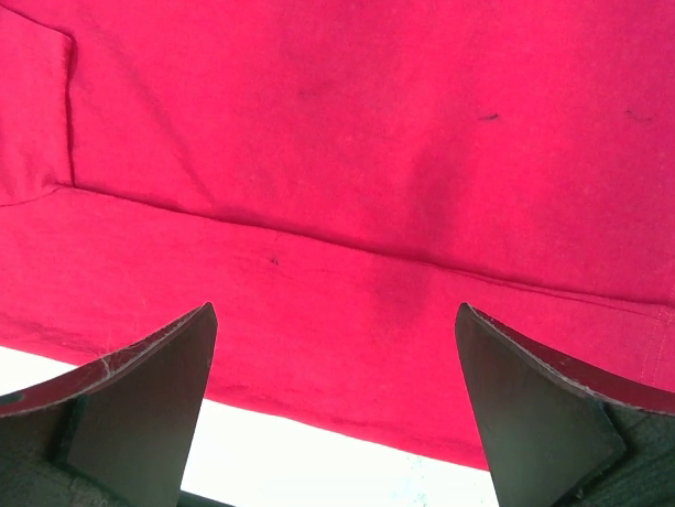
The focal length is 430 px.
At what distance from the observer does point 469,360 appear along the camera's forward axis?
0.135 metres

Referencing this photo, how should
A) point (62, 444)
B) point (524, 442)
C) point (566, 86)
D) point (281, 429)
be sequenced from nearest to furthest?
point (62, 444)
point (524, 442)
point (566, 86)
point (281, 429)

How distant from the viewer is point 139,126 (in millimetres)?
276

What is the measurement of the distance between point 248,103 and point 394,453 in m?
0.246

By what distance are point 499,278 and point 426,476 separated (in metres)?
0.142

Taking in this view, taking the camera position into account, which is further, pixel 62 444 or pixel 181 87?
pixel 181 87

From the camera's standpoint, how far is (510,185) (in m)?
0.258

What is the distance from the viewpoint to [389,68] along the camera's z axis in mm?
258

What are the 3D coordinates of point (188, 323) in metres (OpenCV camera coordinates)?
(-0.044, 0.021, 0.126)

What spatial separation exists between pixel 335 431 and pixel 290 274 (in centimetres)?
11.0

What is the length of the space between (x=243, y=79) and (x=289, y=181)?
68 millimetres

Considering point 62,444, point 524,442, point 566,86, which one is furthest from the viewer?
point 566,86

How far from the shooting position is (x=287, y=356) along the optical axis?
284 mm

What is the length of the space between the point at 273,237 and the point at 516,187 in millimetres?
152

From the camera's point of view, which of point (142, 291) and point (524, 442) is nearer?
point (524, 442)

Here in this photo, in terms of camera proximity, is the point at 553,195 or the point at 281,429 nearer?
the point at 553,195

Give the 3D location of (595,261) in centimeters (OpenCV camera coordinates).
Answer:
(15.6, 0.5, 25.8)

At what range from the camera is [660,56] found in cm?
24.2

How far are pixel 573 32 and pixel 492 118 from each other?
6.4 centimetres

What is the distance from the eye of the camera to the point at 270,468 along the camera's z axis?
29.6 cm

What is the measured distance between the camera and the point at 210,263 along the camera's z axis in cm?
28.1

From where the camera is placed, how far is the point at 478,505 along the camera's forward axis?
0.929ft

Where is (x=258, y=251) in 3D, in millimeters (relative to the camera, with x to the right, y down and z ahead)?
(-51, -1, 277)
